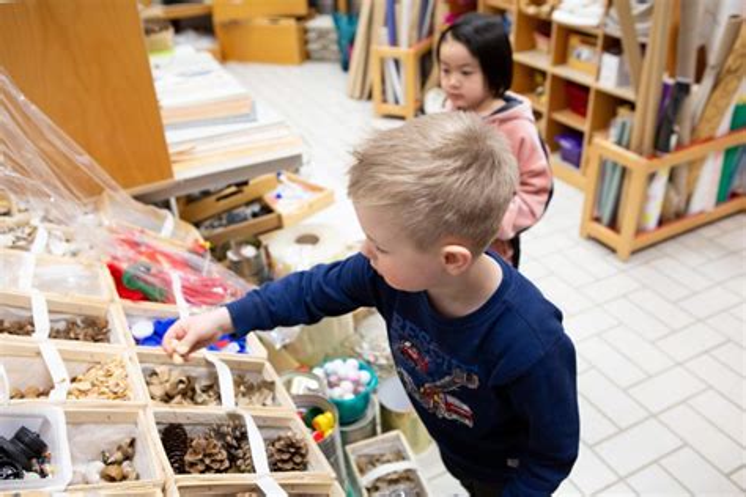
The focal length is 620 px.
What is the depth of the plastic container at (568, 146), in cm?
343.6
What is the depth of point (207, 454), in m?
1.018
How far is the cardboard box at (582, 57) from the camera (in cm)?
319.6
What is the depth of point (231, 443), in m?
1.071
